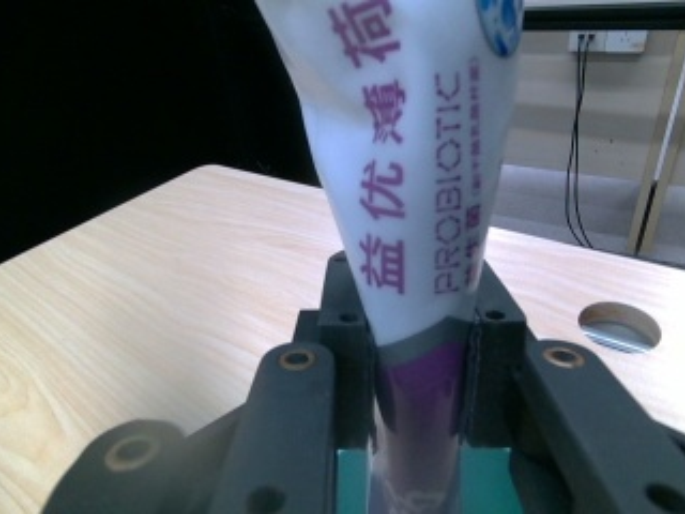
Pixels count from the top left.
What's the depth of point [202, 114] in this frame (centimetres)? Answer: 100.9 centimetres.
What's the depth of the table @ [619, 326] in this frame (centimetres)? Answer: 31.8 centimetres.
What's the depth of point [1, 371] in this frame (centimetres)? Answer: 36.2 centimetres.
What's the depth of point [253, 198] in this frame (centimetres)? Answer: 55.4 centimetres.
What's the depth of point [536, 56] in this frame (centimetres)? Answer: 121.3 centimetres.
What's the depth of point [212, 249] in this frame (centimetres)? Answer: 47.0 centimetres.
